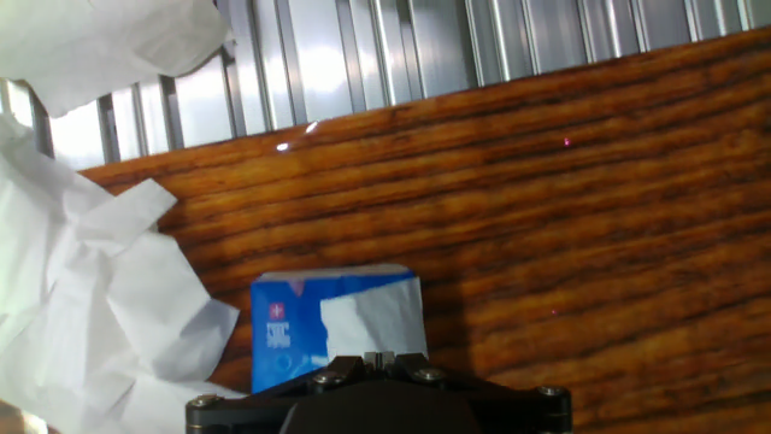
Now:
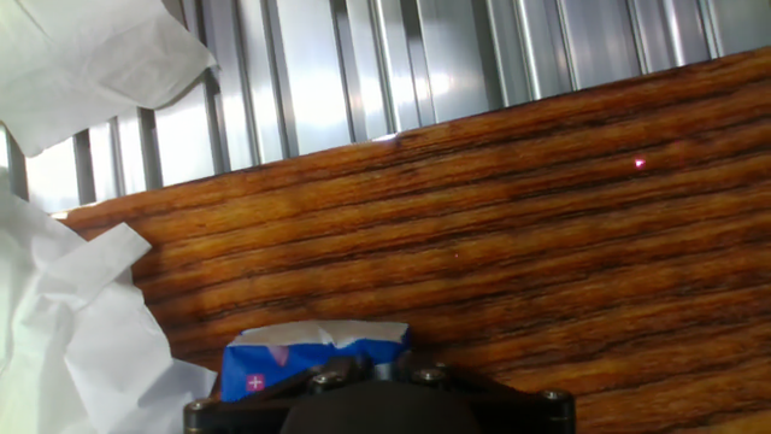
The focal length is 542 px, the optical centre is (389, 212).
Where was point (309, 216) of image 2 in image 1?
[317, 175]
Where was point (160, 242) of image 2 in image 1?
[185, 197]
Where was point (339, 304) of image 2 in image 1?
[344, 250]
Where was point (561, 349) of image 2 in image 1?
[525, 283]
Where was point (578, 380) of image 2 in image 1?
[538, 309]
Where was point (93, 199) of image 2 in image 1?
[117, 158]
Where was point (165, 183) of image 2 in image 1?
[186, 145]
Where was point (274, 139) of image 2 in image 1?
[284, 107]
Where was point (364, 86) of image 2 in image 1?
[363, 62]
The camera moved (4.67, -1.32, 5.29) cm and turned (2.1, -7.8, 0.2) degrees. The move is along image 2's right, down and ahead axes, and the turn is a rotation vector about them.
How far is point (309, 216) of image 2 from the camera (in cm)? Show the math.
Same point in image 1: (317, 175)
Lens distortion: small
Corrected for the turn = (317, 175) rotated by (-2.1, 7.8, -0.2) degrees = (391, 195)
Disparity in x = 391 − 309 = 82 px
Pixels from centre = 391 − 389 = 2 px
Depth = (focal length × move right − pixels from centre × move ahead) / disparity = (542 × 4.67 − 2 × 5.29) / 82 = (2531.14 − 10.58) / 82 = 2520.56 / 82 = 30.7 cm
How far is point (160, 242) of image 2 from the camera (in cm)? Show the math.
Same point in image 1: (185, 197)
Lens distortion: small
Corrected for the turn = (185, 197) rotated by (-2.1, 7.8, -0.2) degrees = (266, 218)
Disparity in x = 266 − 160 = 106 px
Pixels from centre = 266 − 389 = -123 px
Depth = (focal length × move right − pixels from centre × move ahead) / disparity = (542 × 4.67 − (-123) × 5.29) / 106 = (2531.14 − (-650.67)) / 106 = 3181.81 / 106 = 30.0 cm
